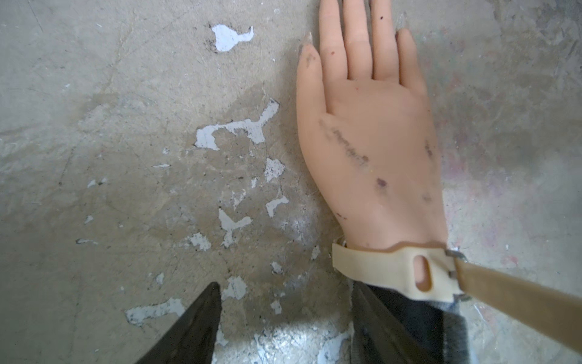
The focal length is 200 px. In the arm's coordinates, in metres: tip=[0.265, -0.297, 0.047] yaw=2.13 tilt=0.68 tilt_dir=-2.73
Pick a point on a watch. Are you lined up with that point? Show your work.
Watch: pixel (378, 268)
Where the gripper would land if lowered vertically: (282, 275)
Error right in the image ~ 0.041 m
Error up in the image ~ 0.011 m
Image right, in the arm's axes = (cos(yaw), sin(yaw)) = (cos(2.13), sin(2.13)) = (-0.531, 0.848)
Image up, in the arm's axes = (-sin(yaw), cos(yaw)) = (-0.848, -0.531)
Move = error right * image right + error up * image up = 0.041 * (-0.531, 0.848) + 0.011 * (-0.848, -0.531) = (-0.031, 0.029) m
Goal = tip + move = (0.265, -0.297) + (-0.031, 0.029) = (0.234, -0.268) m
Distance to move = sqrt((-0.031)**2 + 0.029**2) = 0.042 m
Lined up (within 0.02 m)? 0.042 >= 0.02, so no
